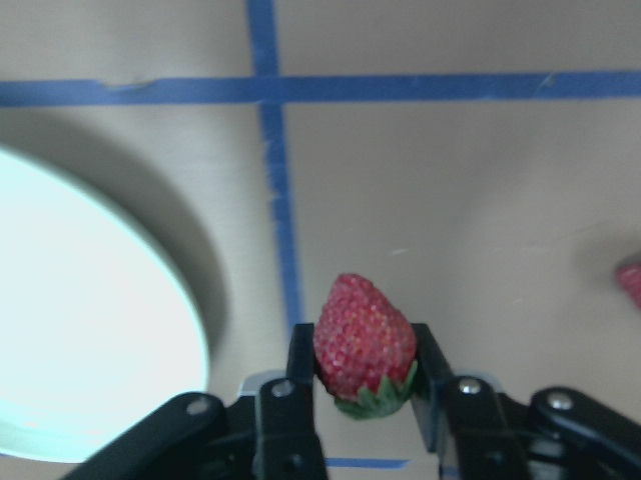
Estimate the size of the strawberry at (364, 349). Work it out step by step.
Actual span ≈ 3.9 cm
Edges: (359, 275), (370, 418)
Span in pixels = √((370 - 359)² + (418 - 275)²) = 143 px
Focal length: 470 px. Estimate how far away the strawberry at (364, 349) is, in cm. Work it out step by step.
Depth = focal length × actual span / span in pixels = 470 × 3.9 / 143 = 12.8 cm
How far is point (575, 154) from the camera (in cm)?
17.9
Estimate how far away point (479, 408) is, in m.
0.102
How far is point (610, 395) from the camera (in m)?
0.252
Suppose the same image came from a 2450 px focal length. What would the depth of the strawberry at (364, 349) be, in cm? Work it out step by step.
Depth = focal length × actual span / span in pixels = 2450 × 3.9 / 143 = 66.8 cm
